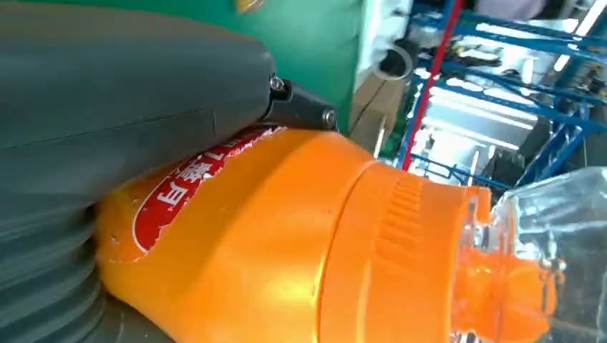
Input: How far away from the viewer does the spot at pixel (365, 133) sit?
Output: 910 mm
